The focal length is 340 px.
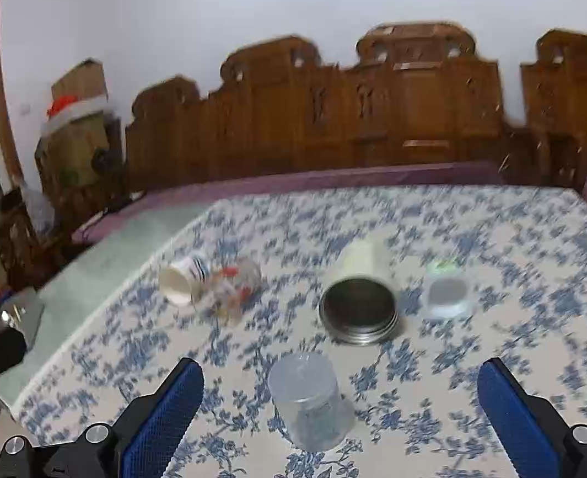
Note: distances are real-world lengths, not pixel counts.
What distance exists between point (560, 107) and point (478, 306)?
1293mm

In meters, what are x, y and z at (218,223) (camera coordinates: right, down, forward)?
(-0.187, -0.039, 0.832)

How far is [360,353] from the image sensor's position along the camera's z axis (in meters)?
0.364

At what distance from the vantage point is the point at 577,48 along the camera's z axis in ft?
2.979

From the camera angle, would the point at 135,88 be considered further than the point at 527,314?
Yes

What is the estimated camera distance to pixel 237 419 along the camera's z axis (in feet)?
1.031

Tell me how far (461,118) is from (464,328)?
1.191m

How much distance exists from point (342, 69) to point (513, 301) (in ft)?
4.359

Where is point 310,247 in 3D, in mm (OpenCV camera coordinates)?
(31, 15, 621)

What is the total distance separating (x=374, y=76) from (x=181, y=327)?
4.319 ft

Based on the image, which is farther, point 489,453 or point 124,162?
point 124,162

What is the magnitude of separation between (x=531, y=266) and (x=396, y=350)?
0.885 ft

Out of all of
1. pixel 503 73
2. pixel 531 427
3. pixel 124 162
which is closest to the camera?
pixel 531 427

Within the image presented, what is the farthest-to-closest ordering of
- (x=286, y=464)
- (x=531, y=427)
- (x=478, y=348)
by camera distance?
(x=478, y=348) > (x=286, y=464) > (x=531, y=427)

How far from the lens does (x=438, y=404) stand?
0.900 feet

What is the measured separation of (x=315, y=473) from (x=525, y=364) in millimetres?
245

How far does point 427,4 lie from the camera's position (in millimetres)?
1145

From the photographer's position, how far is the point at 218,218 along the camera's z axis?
866mm

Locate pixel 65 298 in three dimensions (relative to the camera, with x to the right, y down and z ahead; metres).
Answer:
(-0.557, 0.127, 0.676)

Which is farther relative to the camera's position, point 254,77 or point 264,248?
point 254,77

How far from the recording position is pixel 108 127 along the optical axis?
2.009 meters

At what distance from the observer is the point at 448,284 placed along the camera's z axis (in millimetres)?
366

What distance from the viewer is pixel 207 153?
1.765m
